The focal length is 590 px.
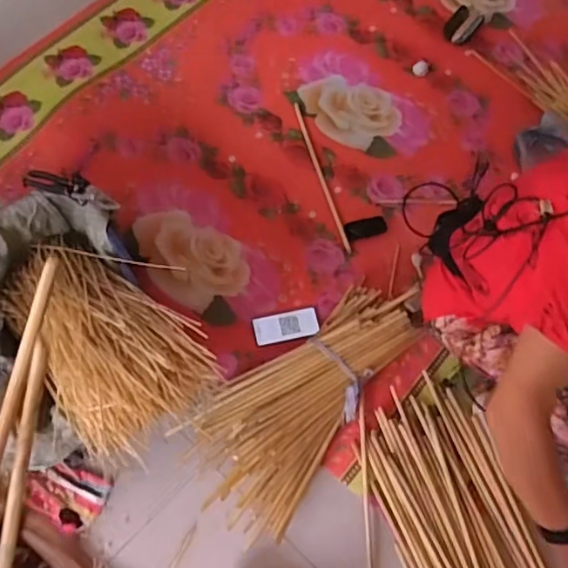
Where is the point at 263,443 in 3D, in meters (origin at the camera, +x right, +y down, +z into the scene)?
(-0.042, 0.331, 1.216)

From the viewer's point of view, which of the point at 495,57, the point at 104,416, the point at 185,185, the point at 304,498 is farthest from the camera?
the point at 495,57

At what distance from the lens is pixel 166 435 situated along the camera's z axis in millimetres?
1307

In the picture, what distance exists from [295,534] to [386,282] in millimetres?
628

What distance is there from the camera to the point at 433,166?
1632 mm

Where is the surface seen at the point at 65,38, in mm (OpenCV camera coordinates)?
(-679, -763, 1852)

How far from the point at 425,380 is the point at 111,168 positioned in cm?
96.7

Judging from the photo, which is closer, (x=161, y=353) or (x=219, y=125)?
(x=161, y=353)

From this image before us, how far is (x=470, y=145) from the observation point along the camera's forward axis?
67.86 inches

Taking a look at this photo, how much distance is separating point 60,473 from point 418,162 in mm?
1192

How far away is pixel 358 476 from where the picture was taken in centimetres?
126.5

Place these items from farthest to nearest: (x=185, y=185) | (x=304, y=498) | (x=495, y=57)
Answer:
(x=495, y=57)
(x=185, y=185)
(x=304, y=498)

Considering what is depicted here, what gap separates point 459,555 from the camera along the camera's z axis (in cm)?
119.9

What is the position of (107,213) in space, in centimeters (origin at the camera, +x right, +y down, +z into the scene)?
(-37.5, -15.1, 125.8)

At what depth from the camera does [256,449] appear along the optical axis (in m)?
1.210

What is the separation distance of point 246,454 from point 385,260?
0.600 meters

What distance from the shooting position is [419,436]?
4.262 ft

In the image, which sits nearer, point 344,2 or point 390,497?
point 390,497

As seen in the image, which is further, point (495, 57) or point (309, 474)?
point (495, 57)

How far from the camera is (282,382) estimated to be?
1.250 m

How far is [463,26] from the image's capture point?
72.00 inches

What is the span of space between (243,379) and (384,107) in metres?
0.924

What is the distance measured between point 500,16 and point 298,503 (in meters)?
1.639
